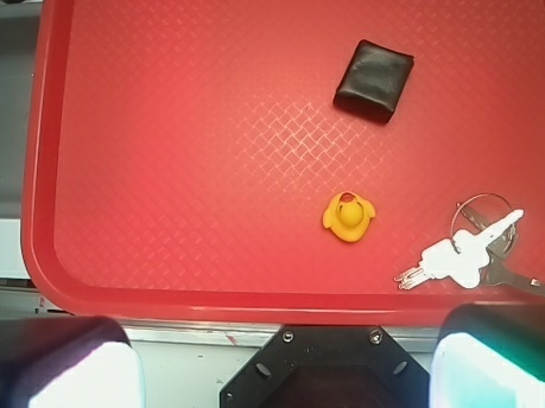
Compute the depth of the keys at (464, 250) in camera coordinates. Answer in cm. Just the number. 27.2
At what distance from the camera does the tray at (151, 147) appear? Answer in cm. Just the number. 29.4
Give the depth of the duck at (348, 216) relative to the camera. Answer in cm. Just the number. 27.9
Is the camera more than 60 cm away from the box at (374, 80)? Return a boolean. false
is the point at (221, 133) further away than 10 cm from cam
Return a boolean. true
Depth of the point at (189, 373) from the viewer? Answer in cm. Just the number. 29.6
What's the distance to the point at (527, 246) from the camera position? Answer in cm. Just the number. 28.2
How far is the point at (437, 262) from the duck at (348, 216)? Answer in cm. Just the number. 7.0
